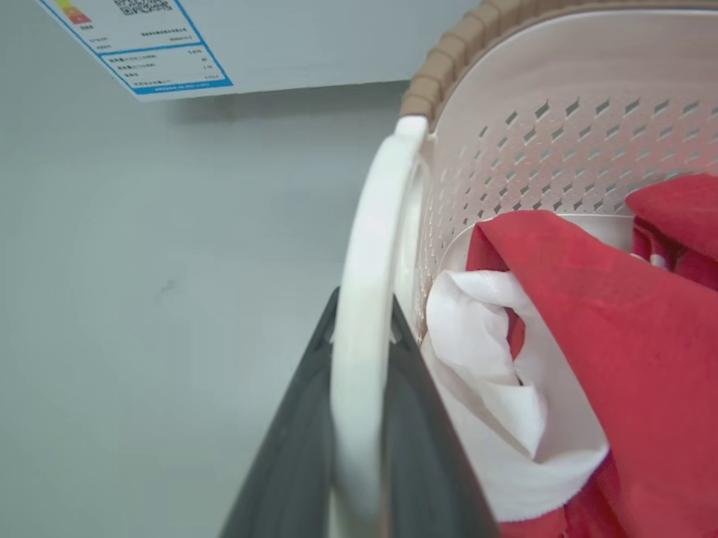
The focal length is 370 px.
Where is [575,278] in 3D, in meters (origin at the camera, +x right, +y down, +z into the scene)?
(0.088, 0.004, 0.147)

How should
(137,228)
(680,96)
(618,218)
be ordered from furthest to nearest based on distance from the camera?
(137,228), (618,218), (680,96)

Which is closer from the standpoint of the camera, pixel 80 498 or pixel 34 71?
pixel 80 498

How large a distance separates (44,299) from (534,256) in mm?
326

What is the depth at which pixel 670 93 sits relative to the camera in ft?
0.498

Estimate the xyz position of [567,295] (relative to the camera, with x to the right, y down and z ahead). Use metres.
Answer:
(0.083, 0.011, 0.143)

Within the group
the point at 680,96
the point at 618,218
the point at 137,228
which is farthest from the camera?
the point at 137,228

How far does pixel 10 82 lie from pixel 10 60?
0.025 m

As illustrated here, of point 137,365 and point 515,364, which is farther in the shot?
point 137,365

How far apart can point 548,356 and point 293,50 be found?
0.733 feet

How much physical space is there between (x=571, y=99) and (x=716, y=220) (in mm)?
86

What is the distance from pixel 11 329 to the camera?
0.255 meters

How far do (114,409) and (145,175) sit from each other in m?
0.171

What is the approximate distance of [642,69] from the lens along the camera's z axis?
0.476 ft

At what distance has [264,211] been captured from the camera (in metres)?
0.266

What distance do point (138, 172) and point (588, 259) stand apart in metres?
0.302

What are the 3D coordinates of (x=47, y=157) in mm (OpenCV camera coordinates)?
(-249, -90, 286)

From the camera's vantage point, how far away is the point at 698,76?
0.468 feet

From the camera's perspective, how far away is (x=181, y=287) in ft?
0.841

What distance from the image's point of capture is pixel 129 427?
0.771 ft

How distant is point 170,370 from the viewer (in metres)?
0.243

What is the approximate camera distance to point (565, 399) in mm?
136

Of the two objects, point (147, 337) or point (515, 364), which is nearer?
point (515, 364)
